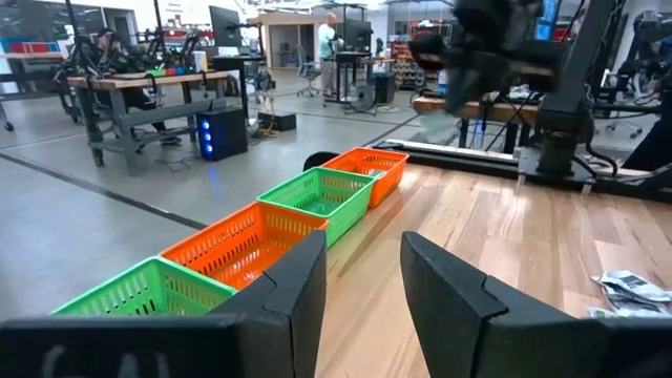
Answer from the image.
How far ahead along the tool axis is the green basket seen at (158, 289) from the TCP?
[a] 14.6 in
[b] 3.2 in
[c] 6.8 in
[c] 6.8 in
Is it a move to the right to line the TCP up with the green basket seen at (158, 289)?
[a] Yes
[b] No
[b] No
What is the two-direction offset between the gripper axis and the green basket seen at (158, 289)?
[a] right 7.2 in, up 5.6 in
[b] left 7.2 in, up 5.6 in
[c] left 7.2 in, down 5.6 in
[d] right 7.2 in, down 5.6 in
[c] left 7.2 in, down 5.6 in
